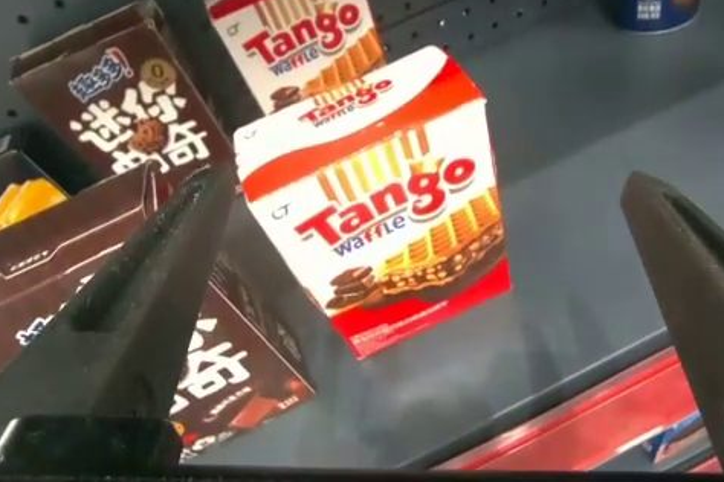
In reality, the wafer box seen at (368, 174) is 10 cm wide.
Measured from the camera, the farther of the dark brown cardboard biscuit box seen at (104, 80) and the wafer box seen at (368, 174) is the dark brown cardboard biscuit box.
